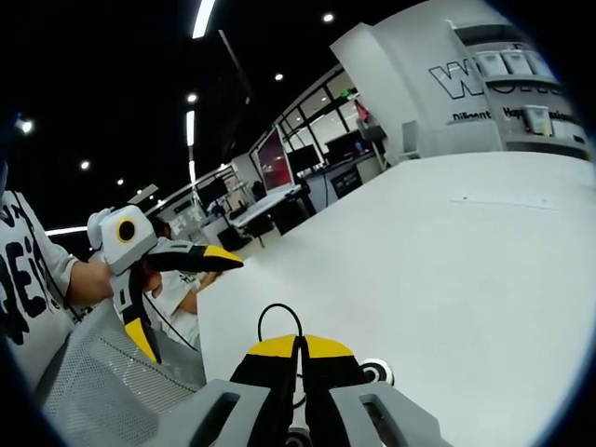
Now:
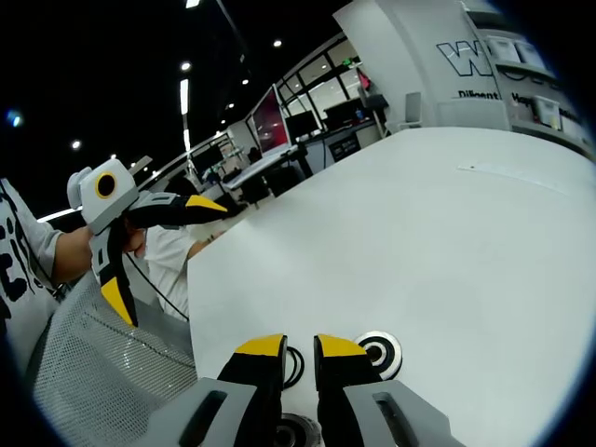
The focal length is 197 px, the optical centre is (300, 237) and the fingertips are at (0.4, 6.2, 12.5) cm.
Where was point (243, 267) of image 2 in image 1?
[252, 304]
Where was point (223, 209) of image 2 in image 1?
[239, 259]
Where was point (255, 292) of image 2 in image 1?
[265, 328]
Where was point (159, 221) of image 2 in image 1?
[177, 266]
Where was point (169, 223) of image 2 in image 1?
[187, 269]
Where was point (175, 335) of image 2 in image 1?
[188, 365]
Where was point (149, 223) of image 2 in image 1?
[167, 267]
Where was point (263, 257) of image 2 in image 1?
[270, 295]
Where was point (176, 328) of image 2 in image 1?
[189, 358]
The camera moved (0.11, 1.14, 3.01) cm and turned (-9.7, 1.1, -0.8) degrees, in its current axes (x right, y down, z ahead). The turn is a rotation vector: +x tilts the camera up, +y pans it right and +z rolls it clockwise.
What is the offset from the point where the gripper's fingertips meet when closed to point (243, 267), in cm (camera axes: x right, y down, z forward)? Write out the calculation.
Match in image 1: (252, 304)
Lens distortion: small
Without the rotation = (252, 304) rotated by (9.7, -1.1, 0.8) degrees = (249, 268)
Shift in x = 249 - 243 = 6 px, too small to triangulate
Depth ~ 33.3 cm
Right of the camera ~ -10.0 cm
Down from the camera ~ 5.2 cm
Offset = (right, down, depth) - fingertips = (-10.0, 5.2, 33.3) - (0.4, 6.2, 12.5) = (-10.4, -1.0, 20.8) cm
Between the fingers? no
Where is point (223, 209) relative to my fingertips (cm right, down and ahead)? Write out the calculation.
Match in image 1: (239, 259)
Lens distortion: too large to triangulate
Depth ~ 19.0 cm
Right of the camera ~ -7.8 cm
Down from the camera ~ -3.0 cm
Offset = (right, down, depth) - fingertips = (-7.8, -3.0, 19.0) - (0.4, 6.2, 12.5) = (-8.2, -9.2, 6.5) cm
Between the fingers? no
